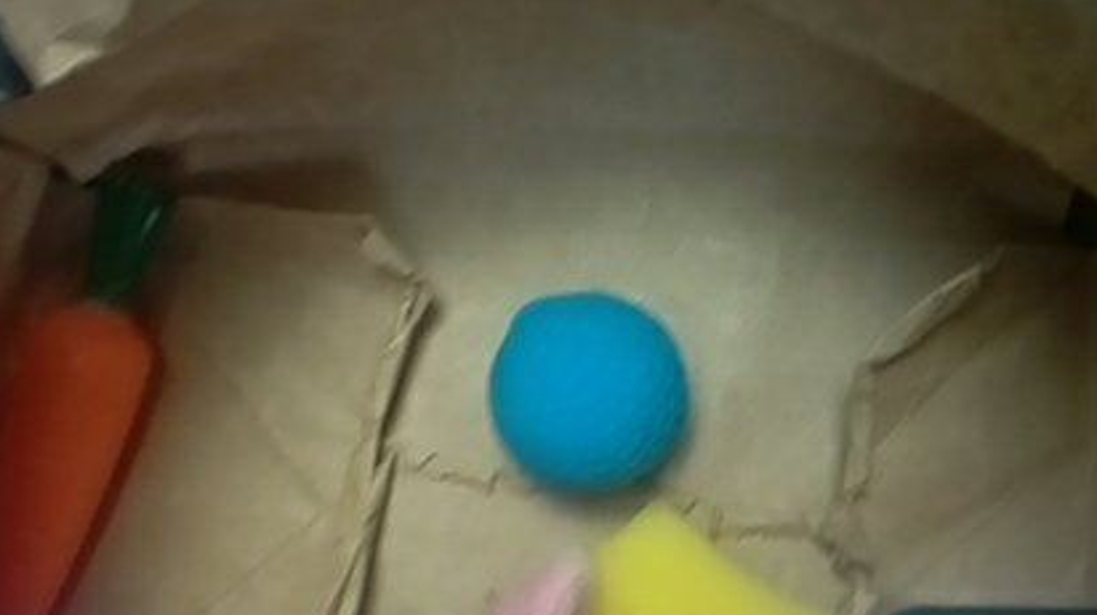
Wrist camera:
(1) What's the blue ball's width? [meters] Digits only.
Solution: 0.040
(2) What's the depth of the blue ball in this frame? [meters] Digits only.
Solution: 0.173
